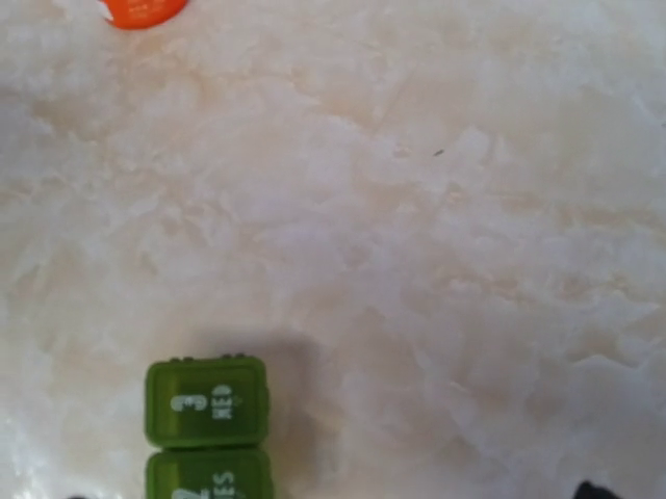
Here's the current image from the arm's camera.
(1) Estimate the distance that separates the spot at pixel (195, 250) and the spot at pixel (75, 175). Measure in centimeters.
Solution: 7.3 cm
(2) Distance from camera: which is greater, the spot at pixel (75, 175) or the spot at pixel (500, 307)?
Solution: the spot at pixel (75, 175)
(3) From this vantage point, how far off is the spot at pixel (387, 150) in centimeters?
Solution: 22.3 cm
